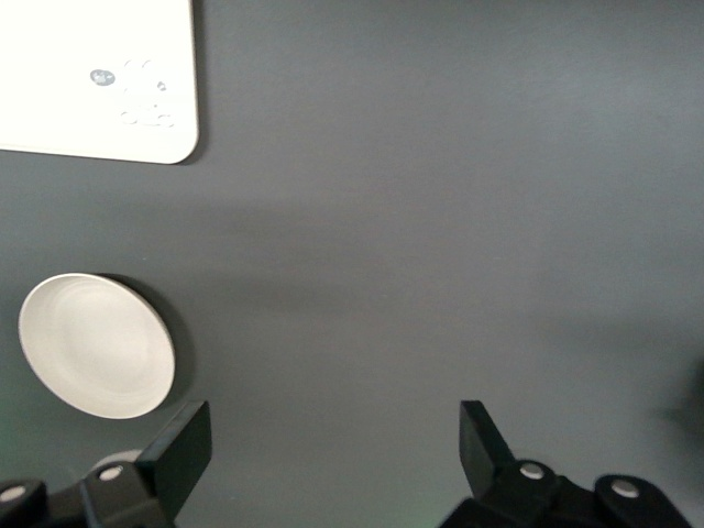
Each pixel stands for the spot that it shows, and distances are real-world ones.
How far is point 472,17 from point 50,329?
592 millimetres

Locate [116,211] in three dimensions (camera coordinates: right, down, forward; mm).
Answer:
(-269, -61, 475)

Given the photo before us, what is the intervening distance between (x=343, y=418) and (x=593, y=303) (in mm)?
316

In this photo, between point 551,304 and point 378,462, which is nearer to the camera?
point 551,304

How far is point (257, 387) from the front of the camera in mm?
531

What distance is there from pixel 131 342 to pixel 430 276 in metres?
0.375

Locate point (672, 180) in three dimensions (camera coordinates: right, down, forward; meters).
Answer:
(0.297, -0.079, 0.394)

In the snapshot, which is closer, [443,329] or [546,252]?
[546,252]

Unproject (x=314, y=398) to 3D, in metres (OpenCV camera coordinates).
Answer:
(-0.051, 0.165, 0.526)

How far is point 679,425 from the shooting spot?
18.78 inches

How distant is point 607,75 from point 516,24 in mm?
93

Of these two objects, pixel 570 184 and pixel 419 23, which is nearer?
pixel 419 23

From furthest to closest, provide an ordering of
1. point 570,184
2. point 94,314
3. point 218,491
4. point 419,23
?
point 218,491 → point 94,314 → point 570,184 → point 419,23

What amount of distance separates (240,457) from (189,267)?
273 millimetres

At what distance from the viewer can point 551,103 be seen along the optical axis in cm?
38.6

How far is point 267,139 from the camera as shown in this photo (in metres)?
0.428

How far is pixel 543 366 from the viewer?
0.474 metres

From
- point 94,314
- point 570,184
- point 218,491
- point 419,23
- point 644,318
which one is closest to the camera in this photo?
point 419,23

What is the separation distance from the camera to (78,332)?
0.532 meters

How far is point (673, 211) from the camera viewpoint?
40.3 cm

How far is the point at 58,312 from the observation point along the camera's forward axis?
0.522 metres

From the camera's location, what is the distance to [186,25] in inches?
15.73

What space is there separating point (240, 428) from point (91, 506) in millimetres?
497
